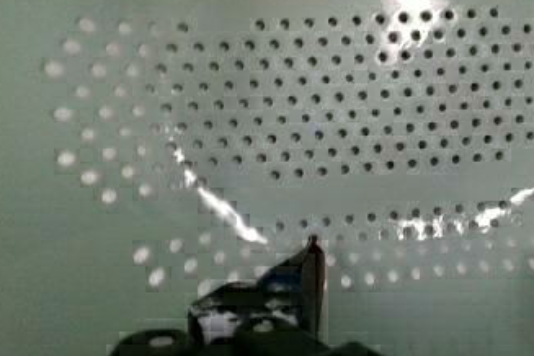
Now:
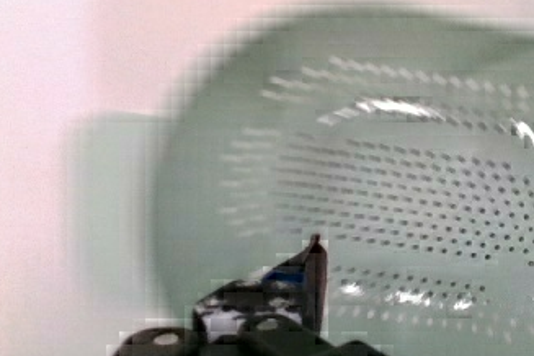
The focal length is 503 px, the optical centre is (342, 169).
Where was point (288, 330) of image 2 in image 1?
on the gripper
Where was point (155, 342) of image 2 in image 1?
on the gripper
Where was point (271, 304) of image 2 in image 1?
on the gripper
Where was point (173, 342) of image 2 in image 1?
on the gripper
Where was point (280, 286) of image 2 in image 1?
on the gripper
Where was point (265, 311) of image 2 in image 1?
on the gripper
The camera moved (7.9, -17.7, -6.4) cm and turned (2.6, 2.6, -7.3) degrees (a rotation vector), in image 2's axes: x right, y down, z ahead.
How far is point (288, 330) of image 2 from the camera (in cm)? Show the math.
In image 1: it moves with the camera, so can't triangulate
Depth ~ 10.1 cm
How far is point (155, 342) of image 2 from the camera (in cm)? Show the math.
In image 1: it moves with the camera, so can't triangulate
Depth ~ 9.7 cm
